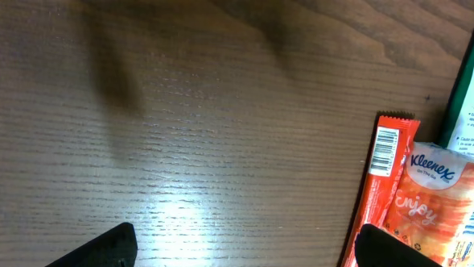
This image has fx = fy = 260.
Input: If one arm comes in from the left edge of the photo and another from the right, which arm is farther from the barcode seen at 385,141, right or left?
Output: left
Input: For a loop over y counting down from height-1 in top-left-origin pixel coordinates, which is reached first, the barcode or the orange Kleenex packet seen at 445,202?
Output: the orange Kleenex packet
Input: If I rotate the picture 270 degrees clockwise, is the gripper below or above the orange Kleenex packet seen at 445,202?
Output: below
